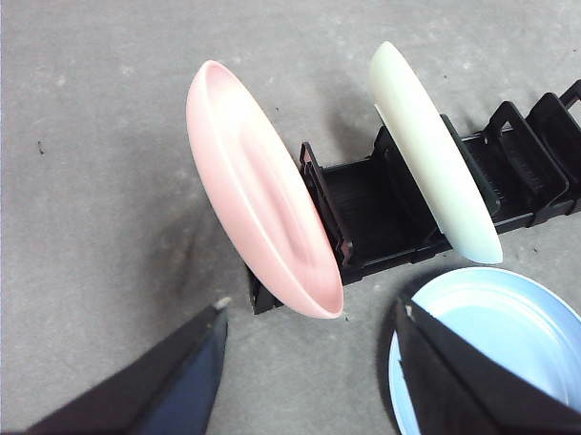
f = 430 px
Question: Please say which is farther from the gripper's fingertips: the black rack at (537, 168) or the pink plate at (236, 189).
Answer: black rack

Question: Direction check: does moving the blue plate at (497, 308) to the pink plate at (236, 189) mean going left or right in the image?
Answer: left

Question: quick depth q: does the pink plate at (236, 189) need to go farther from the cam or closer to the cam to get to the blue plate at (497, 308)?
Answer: farther

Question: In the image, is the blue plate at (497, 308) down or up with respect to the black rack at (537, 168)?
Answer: down

